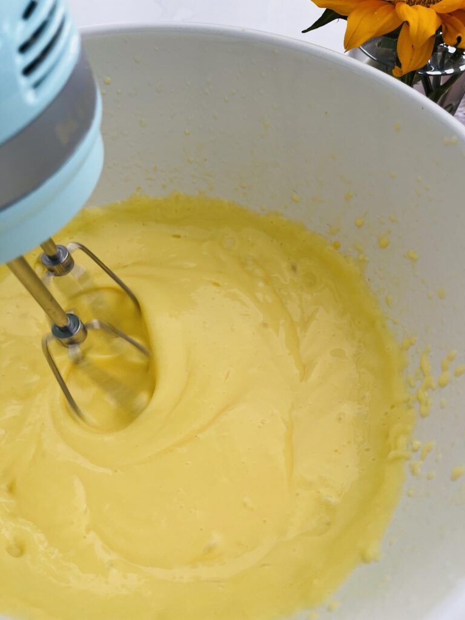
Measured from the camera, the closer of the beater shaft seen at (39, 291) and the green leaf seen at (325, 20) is the beater shaft.
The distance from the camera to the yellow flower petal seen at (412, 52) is 60.0 cm.
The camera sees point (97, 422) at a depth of 67.6 cm.
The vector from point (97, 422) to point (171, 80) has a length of 29.2 cm.
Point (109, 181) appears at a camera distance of 77.2 cm.
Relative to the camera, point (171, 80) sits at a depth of 69.3 cm.
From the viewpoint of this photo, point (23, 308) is 75.0 cm away.
